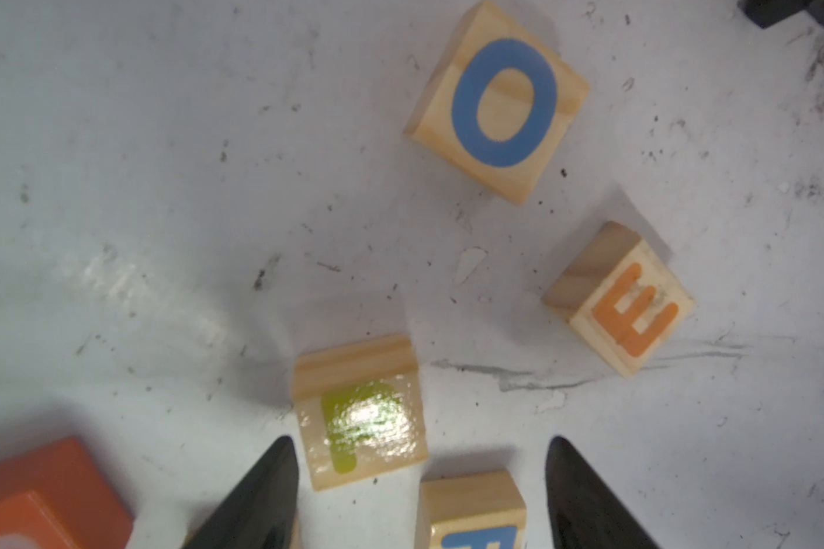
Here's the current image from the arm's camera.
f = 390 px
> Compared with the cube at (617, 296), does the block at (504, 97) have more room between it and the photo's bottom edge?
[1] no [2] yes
2
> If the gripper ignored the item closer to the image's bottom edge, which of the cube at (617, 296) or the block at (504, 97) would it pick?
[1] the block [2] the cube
1
